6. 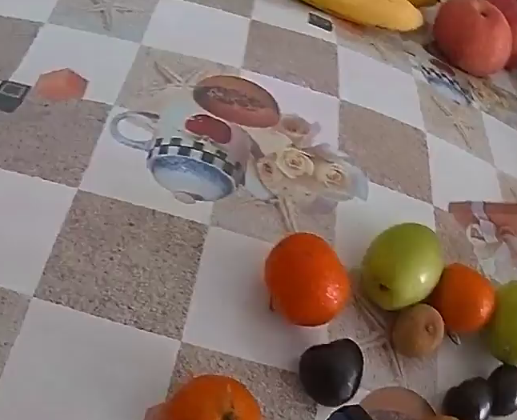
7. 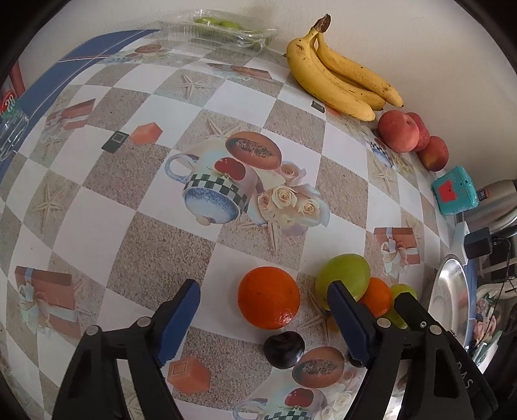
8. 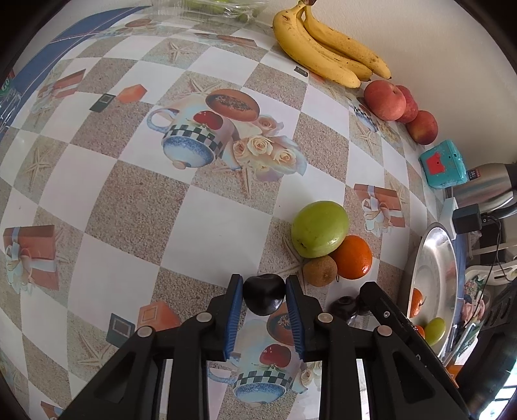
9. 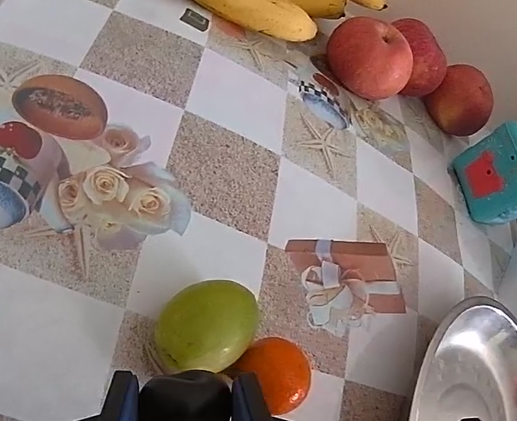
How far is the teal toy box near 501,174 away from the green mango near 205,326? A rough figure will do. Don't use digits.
three hundred thirty-four millimetres
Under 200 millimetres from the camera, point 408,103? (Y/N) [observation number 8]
N
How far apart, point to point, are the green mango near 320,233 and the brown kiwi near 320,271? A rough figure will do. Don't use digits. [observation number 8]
twenty-nine millimetres
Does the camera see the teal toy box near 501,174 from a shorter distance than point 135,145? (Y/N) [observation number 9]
N
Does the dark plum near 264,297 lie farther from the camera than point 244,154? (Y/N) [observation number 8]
N
